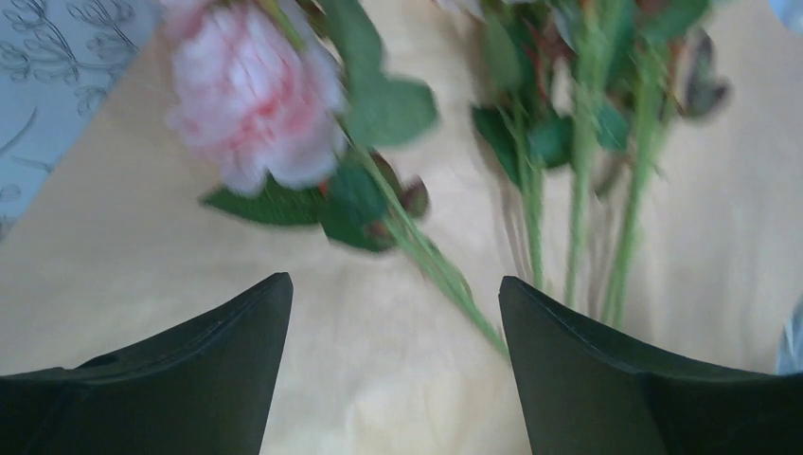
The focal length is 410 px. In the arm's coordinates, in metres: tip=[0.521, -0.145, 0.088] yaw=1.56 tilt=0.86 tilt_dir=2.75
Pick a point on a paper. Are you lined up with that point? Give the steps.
Paper: pixel (71, 42)
Where the gripper would land if lowered vertically: (345, 256)
Gap right in the image ≈ -0.111 m
Gap up in the image ≈ 0.092 m
Image right, in the arm's axes = (cos(yaw), sin(yaw)) = (cos(1.56), sin(1.56)) = (0.011, 1.000)
Image up, in the arm's axes = (-sin(yaw), cos(yaw)) = (-1.000, 0.011)
Move = gap right × image right + gap up × image up = -0.111 × (0.011, 1.000) + 0.092 × (-1.000, 0.011) = (-0.093, -0.110) m
New position = tip + move = (0.521, -0.145) + (-0.093, -0.110) = (0.428, -0.255) m
Length of the move = √((-0.093)² + (-0.110)²) = 0.144 m
Lined up (within 0.02 m)? 0.144 ≥ 0.02, so no
